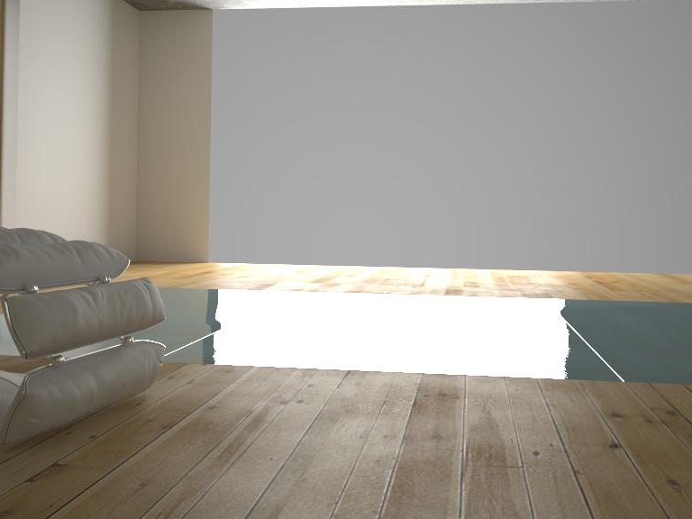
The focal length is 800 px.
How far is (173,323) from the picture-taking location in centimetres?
344

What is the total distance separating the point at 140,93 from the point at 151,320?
6.21 meters

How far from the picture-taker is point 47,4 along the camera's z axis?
6.03 m

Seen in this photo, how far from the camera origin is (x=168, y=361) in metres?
2.55

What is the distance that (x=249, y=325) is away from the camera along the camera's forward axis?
134 inches

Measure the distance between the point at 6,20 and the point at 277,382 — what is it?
15.0 feet

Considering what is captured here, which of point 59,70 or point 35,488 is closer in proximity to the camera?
point 35,488

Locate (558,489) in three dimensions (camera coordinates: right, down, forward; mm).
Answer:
(367, 397, 1403)

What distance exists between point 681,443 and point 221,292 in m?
3.45

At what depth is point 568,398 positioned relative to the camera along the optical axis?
2.10m

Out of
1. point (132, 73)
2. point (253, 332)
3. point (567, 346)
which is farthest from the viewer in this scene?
point (132, 73)

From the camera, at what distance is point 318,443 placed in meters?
1.66

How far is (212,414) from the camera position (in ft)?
6.20

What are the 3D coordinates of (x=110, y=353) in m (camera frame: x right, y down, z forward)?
(-0.55, 0.22, 1.89)

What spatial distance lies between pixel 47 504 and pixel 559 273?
6.12 meters

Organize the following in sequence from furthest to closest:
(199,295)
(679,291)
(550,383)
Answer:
(679,291), (199,295), (550,383)

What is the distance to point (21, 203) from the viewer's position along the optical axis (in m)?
5.80

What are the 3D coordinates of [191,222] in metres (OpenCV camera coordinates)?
(-1.50, -0.36, 7.74)

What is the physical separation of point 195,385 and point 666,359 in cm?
158

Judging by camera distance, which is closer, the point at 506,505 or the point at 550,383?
the point at 506,505

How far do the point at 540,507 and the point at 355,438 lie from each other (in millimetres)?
490

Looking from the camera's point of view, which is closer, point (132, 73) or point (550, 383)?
point (550, 383)

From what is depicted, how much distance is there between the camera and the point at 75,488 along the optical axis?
138cm
